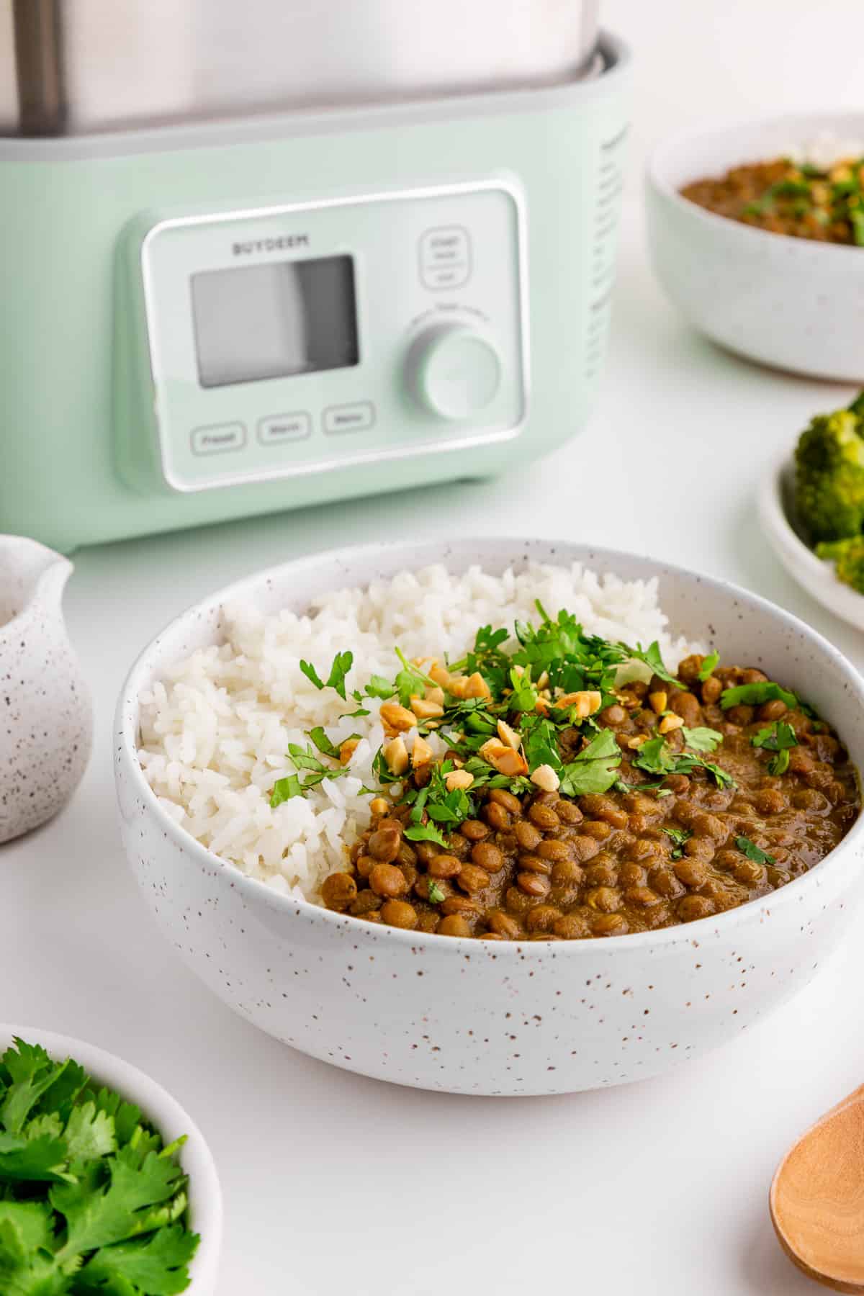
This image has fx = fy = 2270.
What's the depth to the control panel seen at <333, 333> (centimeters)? 67 cm.
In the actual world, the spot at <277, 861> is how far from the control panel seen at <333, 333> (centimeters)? 20 cm.
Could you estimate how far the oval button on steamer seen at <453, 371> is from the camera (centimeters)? 69 cm.
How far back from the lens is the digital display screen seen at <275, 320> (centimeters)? 66 cm.
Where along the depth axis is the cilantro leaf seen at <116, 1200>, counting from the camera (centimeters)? 47 cm.
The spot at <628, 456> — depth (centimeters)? 80 cm.
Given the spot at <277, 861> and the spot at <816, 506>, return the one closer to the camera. The spot at <277, 861>.
